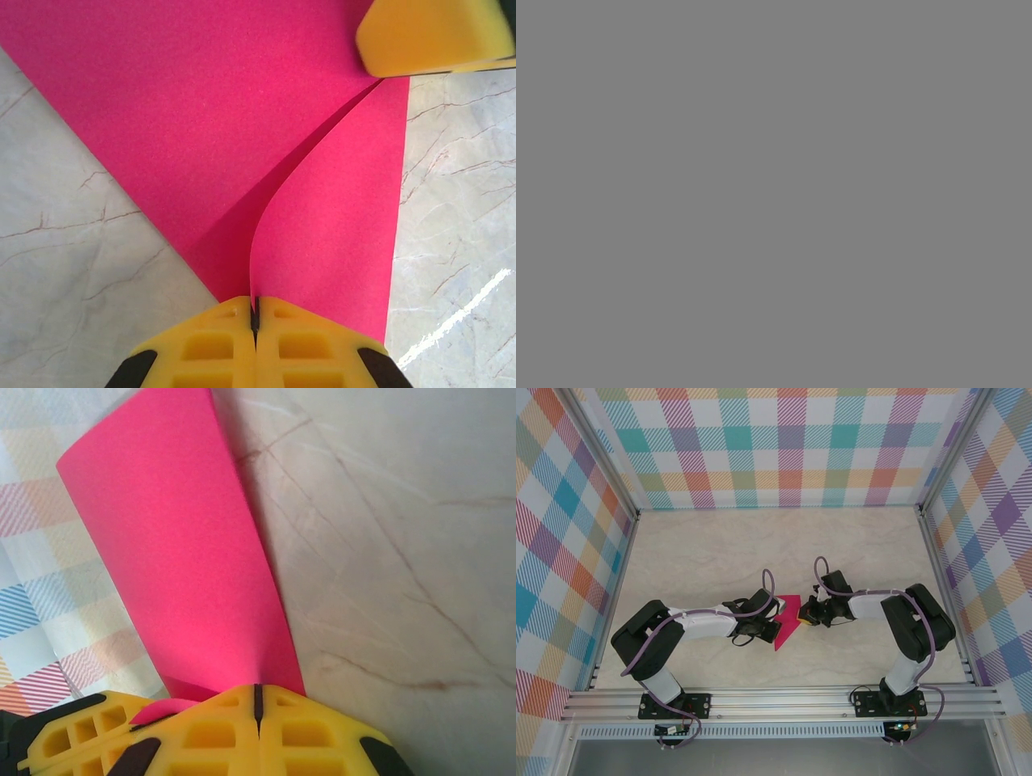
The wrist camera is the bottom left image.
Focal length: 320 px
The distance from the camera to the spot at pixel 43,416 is 14 cm.
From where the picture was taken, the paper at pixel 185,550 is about 9 cm away.
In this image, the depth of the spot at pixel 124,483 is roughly 10 cm.
